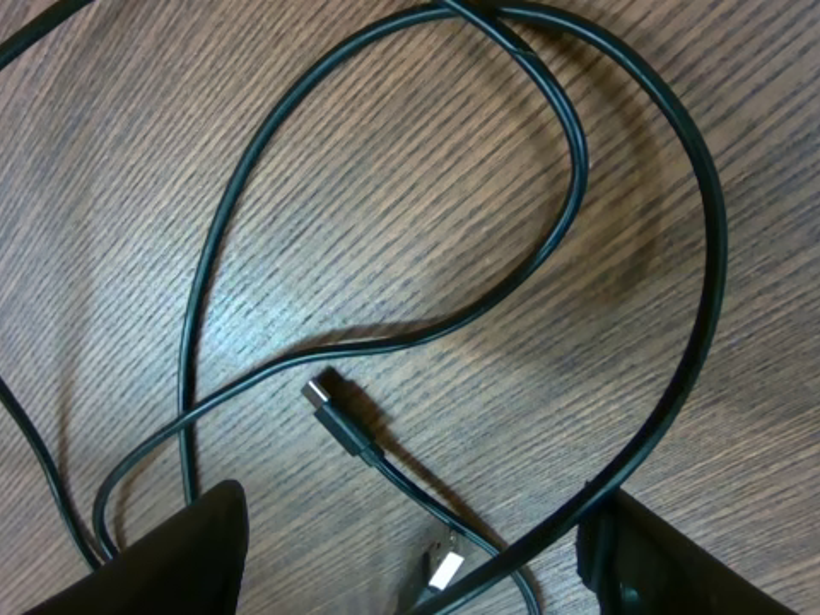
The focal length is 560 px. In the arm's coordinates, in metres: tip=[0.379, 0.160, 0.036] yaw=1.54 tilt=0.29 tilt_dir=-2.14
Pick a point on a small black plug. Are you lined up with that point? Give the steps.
Small black plug: at (345, 429)
Spot straight below the gripper: (468, 394)
Error right in the image ≈ -0.031 m
Error up in the image ≈ -0.012 m
Image right, in the arm's axes = (cos(yaw), sin(yaw)) = (cos(1.54), sin(1.54)) = (0.031, 1.000)
Image up, in the arm's axes = (-sin(yaw), cos(yaw)) = (-1.000, 0.031)
Move = error right * image right + error up * image up = -0.031 * (0.031, 1.000) + (-0.012) * (-1.000, 0.031) = (0.011, -0.031) m
New position = tip + move = (0.379, 0.160) + (0.011, -0.031) = (0.390, 0.129) m
Length of the move = sqrt(0.011^2 + (-0.031)^2) = 0.033 m
Lined up (within 0.02 m)? 0.033 >= 0.02, so no
